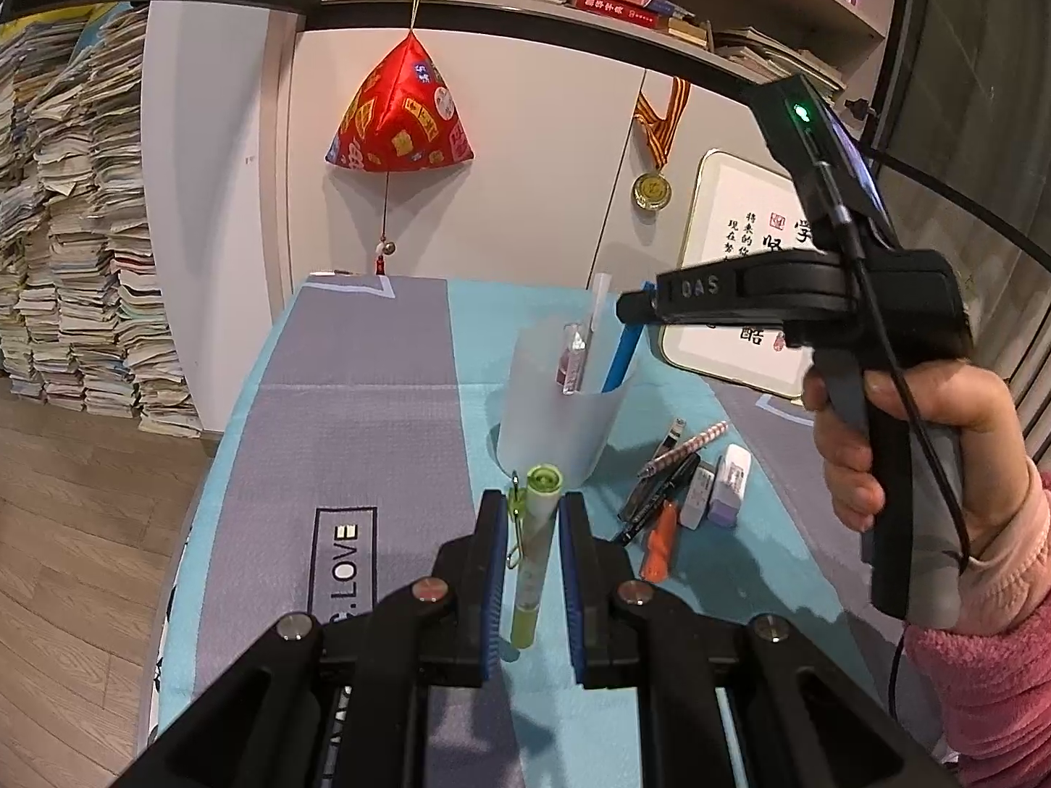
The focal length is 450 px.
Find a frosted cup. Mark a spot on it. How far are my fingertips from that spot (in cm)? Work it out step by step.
Where the fingertips would meet: at (537, 509), depth ~ 13.1 cm
Frosted cup: at (545, 425), depth ~ 25.6 cm
Forward = object depth - fingertip depth = 25.6 - 13.1 = 12.5 cm
Right of the fingertips ~ 0.5 cm
Down from the fingertips ~ -1.6 cm
Distance = sqrt(forward**2 + right**2 + down**2) = sqrt(12.5**2 + 0.5**2 + (-1.6)**2) = 12.6 cm
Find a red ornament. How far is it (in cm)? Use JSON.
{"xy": [400, 124], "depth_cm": 41.5}
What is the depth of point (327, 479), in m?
0.263
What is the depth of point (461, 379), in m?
0.370
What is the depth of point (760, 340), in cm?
43.8
